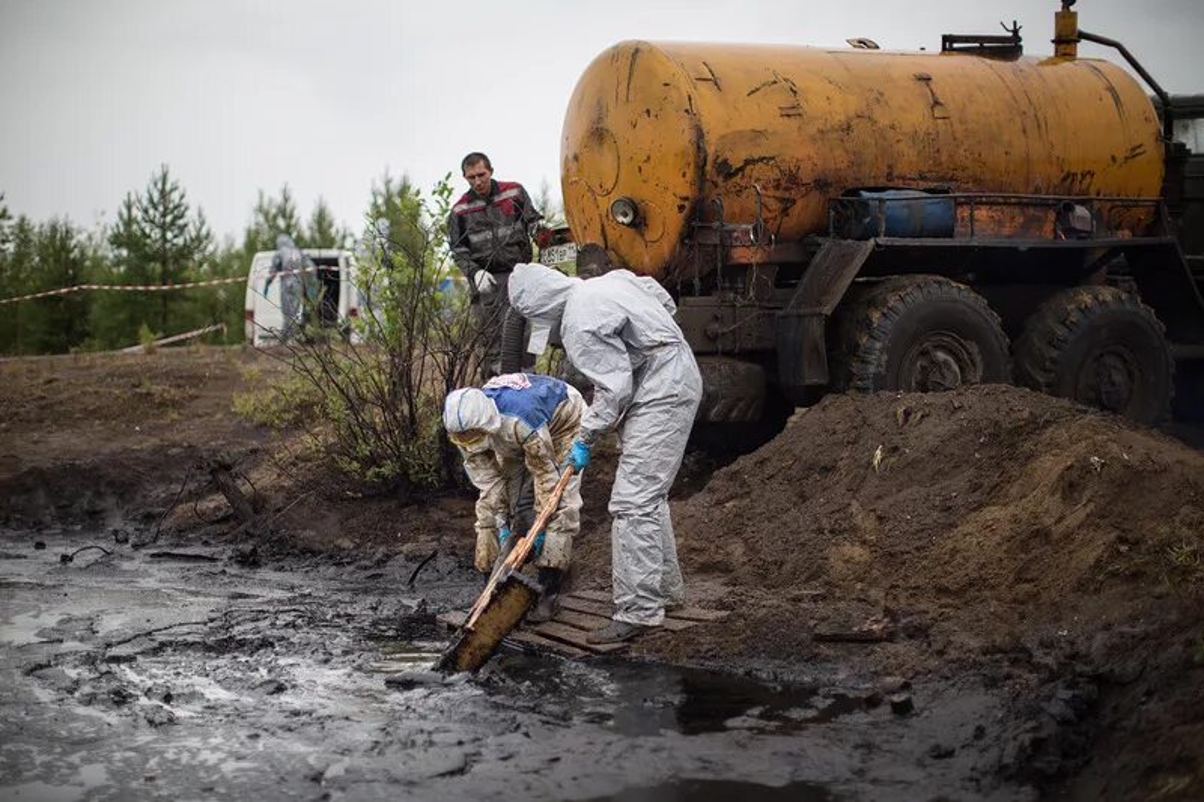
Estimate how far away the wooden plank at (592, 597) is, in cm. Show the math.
Endpoints: (567, 594), (611, 598)
True size: about 25.9 cm
Size in the image = sqrt((611 - 567)^2 + (598 - 594)^2) = 44 px
Focal length: about 1450 px
Depth = focal length * true size / size in the image = 1450 * 25.9 / 44 = 853.5 cm
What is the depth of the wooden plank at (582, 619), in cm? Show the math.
Endpoints: (554, 616), (607, 626)
True size: about 29.2 cm
Size in the image = sqrt((607 - 554)^2 + (626 - 616)^2) = 54 px
Depth = focal length * true size / size in the image = 1450 * 29.2 / 54 = 784.1 cm
